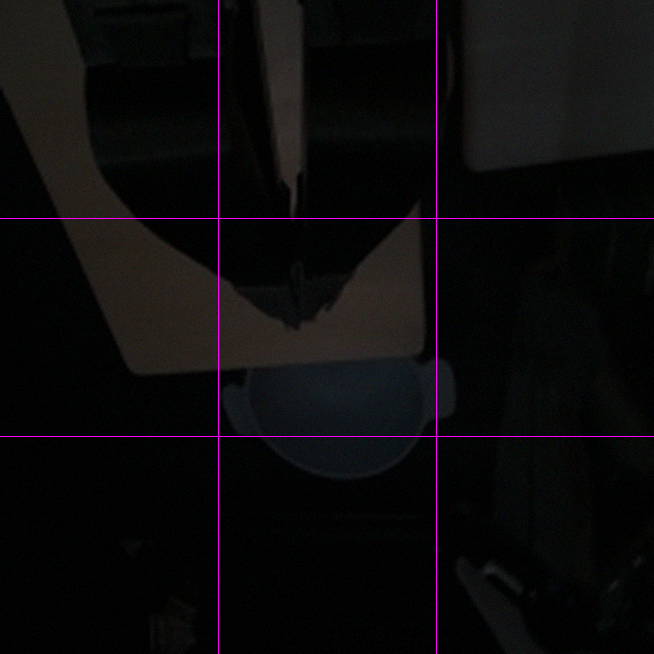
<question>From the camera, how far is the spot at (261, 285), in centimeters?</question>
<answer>11.2 centimeters</answer>
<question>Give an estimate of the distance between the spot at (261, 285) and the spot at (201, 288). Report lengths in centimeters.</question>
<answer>13.4 centimeters</answer>
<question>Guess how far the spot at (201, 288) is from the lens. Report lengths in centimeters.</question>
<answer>23.9 centimeters</answer>
